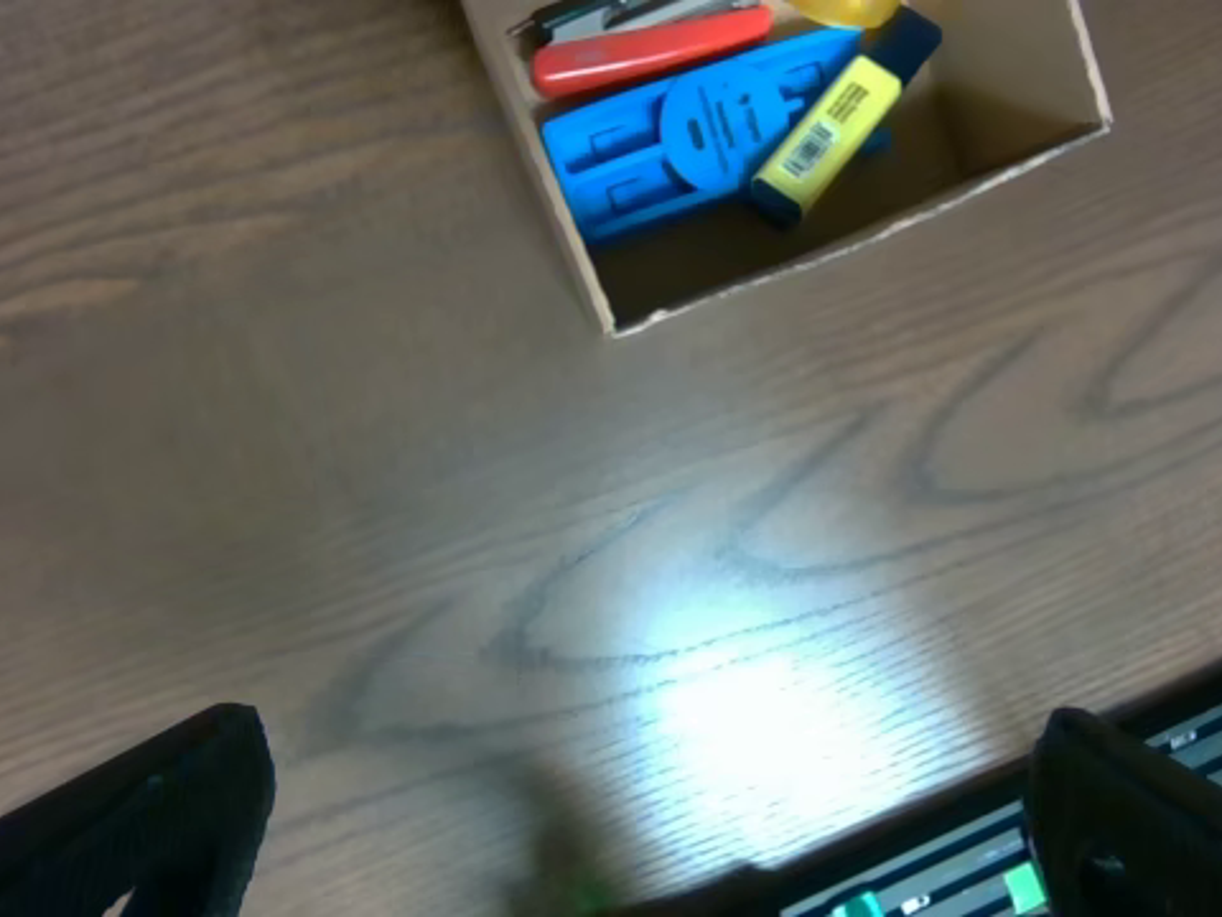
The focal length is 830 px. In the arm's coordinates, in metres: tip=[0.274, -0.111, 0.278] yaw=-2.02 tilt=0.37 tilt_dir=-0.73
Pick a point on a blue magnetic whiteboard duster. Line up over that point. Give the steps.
Blue magnetic whiteboard duster: at (663, 149)
Spot straight below the gripper: (574, 466)
Error right in the image ≈ 0.035 m
Error up in the image ≈ 0.135 m
Image right, in the arm's axes = (cos(yaw), sin(yaw)) = (cos(-2.02), sin(-2.02)) = (-0.434, -0.901)
Image up, in the arm's axes = (-sin(yaw), cos(yaw)) = (0.901, -0.434)
Move = error right * image right + error up * image up = 0.035 * (-0.434, -0.901) + 0.135 * (0.901, -0.434) = (0.106, -0.090) m
New position = tip + move = (0.274, -0.111) + (0.106, -0.090) = (0.380, -0.201) m
Distance to move = sqrt(0.106^2 + (-0.090)^2) = 0.139 m
Lined up before the move (within 0.02 m)? 0.139 >= 0.02, so no
